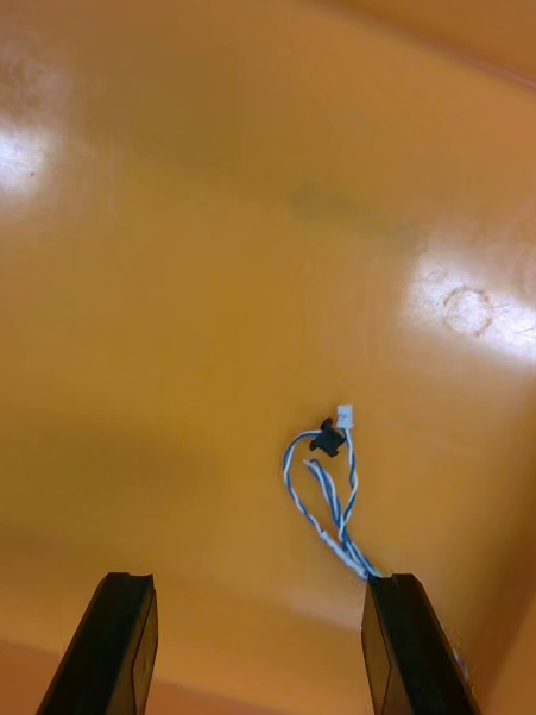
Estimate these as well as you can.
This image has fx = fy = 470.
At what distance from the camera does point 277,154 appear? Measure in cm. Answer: 16.5
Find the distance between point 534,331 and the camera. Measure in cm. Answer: 18.0
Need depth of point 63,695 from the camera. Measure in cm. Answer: 7.1
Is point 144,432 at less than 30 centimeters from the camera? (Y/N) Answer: Y.
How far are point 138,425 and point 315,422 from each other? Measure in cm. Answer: 6.7
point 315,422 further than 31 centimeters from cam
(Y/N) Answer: N.
